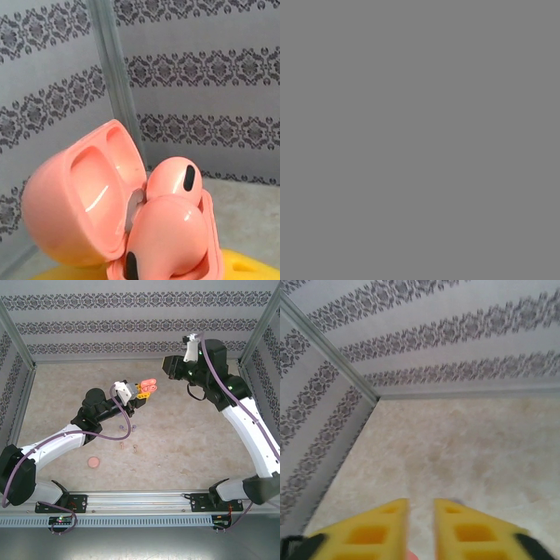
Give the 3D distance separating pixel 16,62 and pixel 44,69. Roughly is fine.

6 centimetres.

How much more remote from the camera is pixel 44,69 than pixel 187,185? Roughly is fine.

59 centimetres.

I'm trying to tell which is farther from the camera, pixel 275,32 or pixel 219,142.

Pixel 219,142.

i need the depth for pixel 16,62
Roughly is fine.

62 centimetres.

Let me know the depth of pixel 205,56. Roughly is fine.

69 centimetres.

